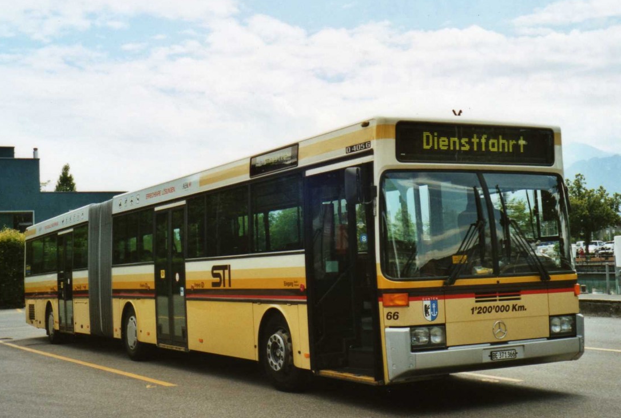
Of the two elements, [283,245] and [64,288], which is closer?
[283,245]

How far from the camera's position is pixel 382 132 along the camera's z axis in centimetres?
850

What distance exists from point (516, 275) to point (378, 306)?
155 cm

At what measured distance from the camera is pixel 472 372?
11446mm

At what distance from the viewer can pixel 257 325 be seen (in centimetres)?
1085

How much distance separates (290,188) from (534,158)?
9.85 ft

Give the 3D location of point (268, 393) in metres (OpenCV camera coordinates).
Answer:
(-0.53, 2.34, 10.28)

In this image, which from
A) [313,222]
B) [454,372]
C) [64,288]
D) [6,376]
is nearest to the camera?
[454,372]

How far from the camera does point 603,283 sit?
43277 millimetres

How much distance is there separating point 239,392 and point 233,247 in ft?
7.09

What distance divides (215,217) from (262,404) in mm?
3725

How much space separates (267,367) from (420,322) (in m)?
3.15

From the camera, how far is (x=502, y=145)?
900 centimetres

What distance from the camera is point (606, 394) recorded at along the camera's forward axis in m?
8.89

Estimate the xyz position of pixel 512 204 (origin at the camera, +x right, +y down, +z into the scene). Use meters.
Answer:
(2.19, -0.05, 8.77)

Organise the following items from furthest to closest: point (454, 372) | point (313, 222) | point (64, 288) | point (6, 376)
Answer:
1. point (64, 288)
2. point (6, 376)
3. point (313, 222)
4. point (454, 372)

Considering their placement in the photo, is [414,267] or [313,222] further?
[313,222]

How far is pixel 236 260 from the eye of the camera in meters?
11.5

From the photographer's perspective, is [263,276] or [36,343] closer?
[263,276]

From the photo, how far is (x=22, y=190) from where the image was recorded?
54260 millimetres

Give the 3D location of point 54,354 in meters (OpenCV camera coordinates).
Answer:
(-5.47, 3.11, 17.18)

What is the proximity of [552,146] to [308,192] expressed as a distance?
9.50ft

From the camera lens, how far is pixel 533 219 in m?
8.79
